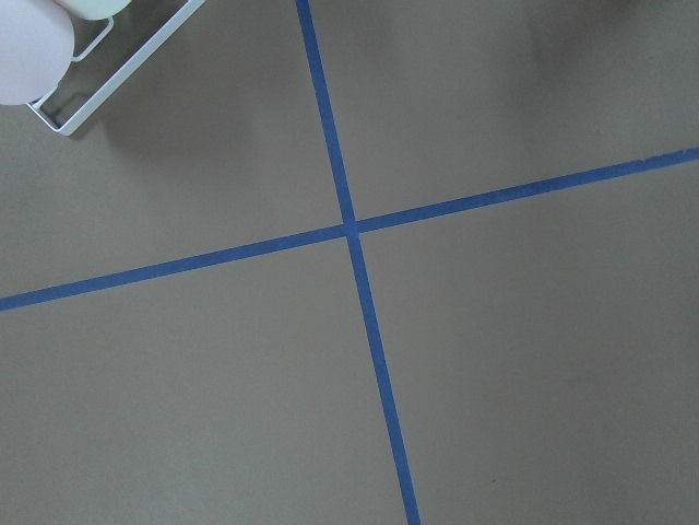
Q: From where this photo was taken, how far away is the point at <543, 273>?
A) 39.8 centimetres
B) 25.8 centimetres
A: A) 39.8 centimetres
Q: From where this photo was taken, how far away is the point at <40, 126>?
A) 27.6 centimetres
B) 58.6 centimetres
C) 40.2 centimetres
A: C) 40.2 centimetres
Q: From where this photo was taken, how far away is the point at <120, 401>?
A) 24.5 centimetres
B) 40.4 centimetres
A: B) 40.4 centimetres
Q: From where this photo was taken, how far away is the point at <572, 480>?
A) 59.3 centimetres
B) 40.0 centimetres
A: B) 40.0 centimetres
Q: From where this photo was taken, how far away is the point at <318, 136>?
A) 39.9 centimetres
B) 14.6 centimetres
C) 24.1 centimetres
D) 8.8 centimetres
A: A) 39.9 centimetres
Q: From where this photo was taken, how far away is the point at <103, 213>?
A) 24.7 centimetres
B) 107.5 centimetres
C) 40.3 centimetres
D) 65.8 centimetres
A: C) 40.3 centimetres
